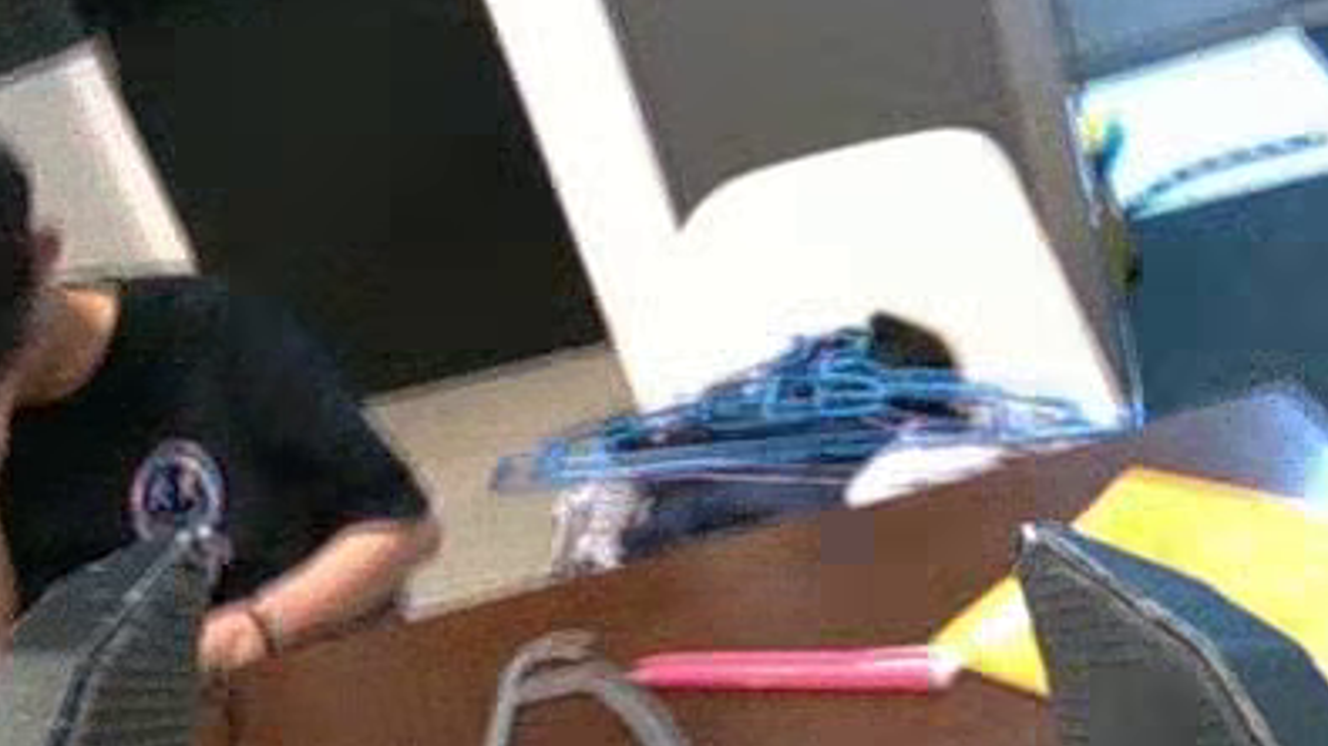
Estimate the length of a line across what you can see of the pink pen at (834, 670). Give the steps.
Real size: about 13.5 cm
Edge pixels: (630, 670), (959, 670)
Size in the image = 959 - 630 = 329 px
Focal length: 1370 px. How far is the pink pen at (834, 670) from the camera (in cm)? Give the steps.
Distance = focal length * real size / size in the image = 1370 * 13.5 / 329 = 56.2 cm
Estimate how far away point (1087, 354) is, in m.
0.881
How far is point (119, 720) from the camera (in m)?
0.088
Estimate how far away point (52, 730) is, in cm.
8.1
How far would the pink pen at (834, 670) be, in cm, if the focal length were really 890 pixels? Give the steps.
Distance = focal length * real size / size in the image = 890 * 13.5 / 329 = 36.5 cm
